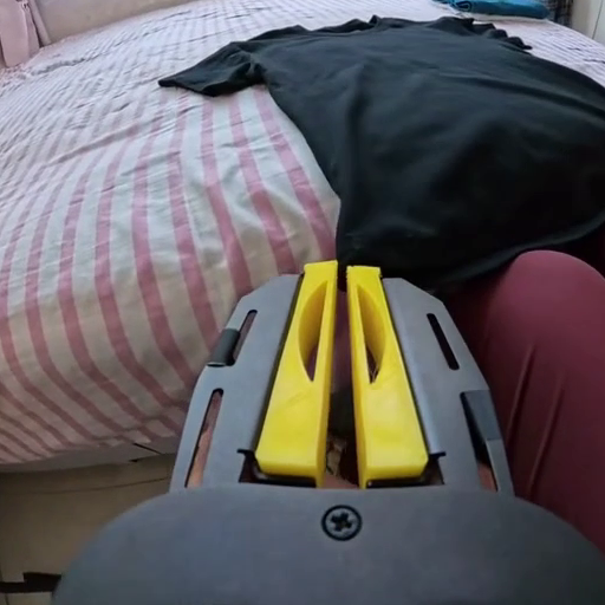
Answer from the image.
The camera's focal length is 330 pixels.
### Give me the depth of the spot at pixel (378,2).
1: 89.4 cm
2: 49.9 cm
1

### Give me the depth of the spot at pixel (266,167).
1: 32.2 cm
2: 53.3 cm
1

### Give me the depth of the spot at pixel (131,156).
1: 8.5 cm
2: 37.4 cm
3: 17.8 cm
2

